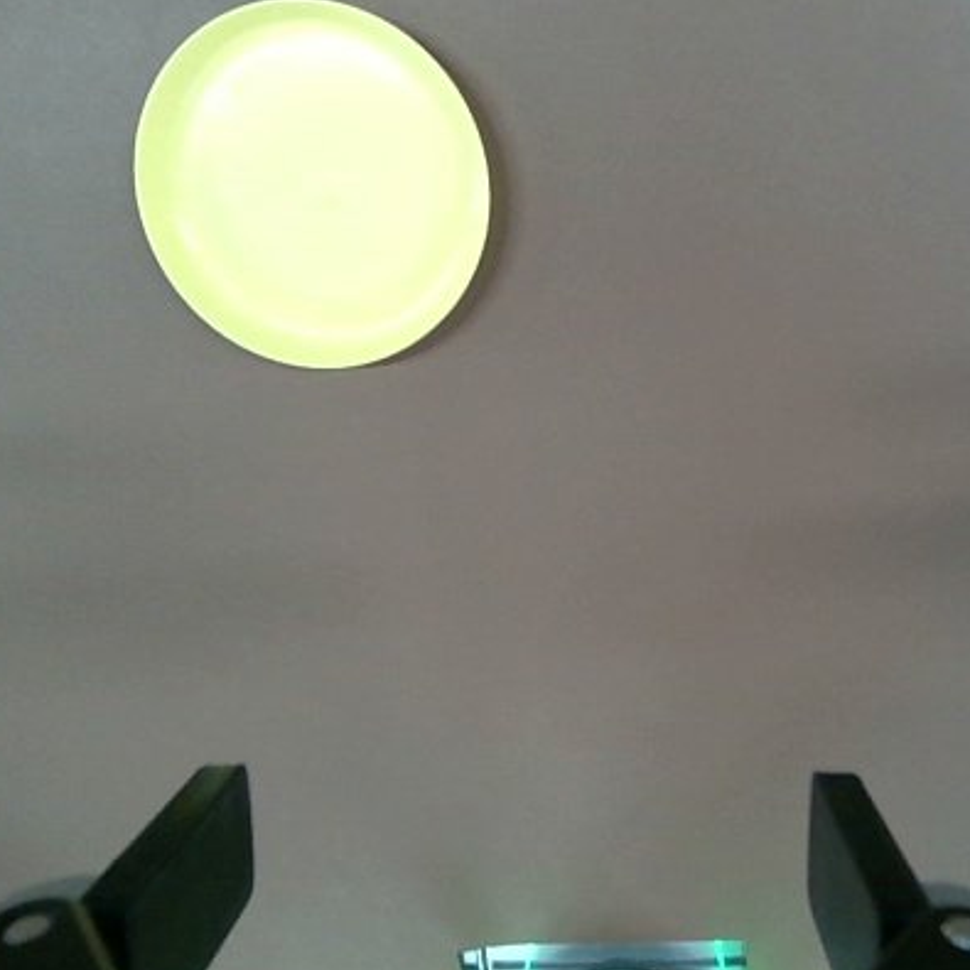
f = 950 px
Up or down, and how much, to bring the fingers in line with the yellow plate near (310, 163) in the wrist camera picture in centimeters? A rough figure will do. 17 up
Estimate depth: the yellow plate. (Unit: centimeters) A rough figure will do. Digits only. 50
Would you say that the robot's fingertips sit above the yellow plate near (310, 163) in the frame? no
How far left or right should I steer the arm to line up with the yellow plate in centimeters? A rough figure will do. 14 left
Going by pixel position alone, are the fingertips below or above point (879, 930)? above
